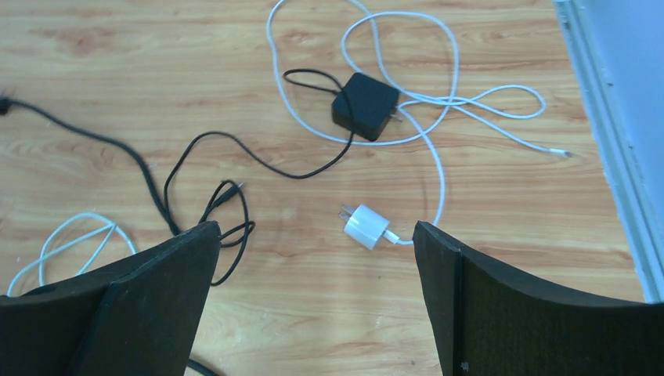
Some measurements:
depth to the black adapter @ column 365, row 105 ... 15 in
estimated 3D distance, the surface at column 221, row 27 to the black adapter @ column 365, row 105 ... 10 in
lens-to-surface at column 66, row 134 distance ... 17 in
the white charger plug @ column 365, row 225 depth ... 13 in
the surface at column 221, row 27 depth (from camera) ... 19 in
